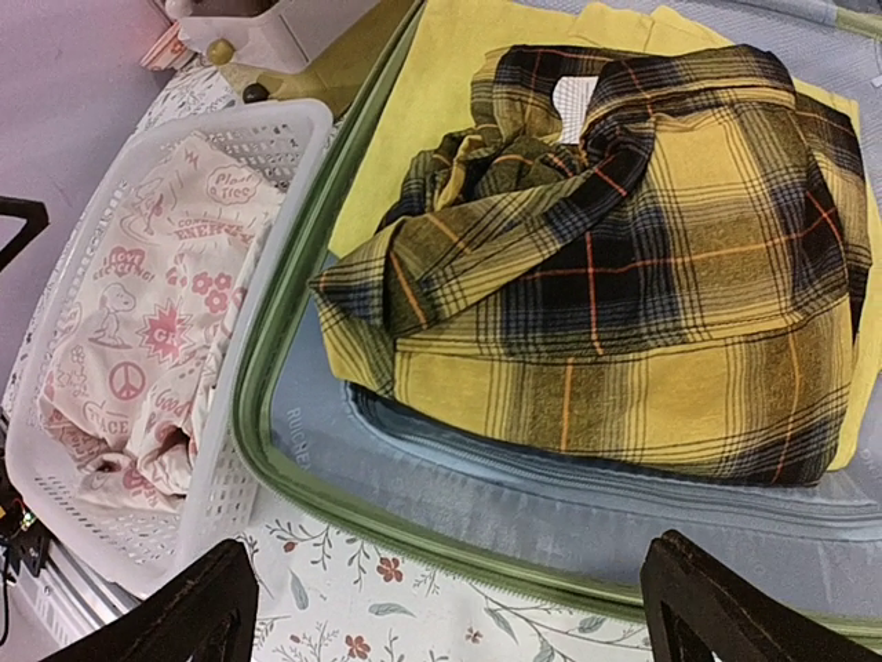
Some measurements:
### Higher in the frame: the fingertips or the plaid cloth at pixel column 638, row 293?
The plaid cloth at pixel column 638, row 293

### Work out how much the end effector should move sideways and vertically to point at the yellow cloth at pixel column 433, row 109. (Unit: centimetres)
left 0.7, up 9.5

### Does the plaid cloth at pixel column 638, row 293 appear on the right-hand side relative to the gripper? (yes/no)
Yes

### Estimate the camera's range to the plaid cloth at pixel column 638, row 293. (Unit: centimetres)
17.9

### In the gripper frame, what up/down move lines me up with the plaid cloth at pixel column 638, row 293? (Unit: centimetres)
up 2.4

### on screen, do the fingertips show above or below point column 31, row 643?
Above

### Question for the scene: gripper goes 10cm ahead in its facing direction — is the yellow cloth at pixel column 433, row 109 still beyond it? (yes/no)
Yes

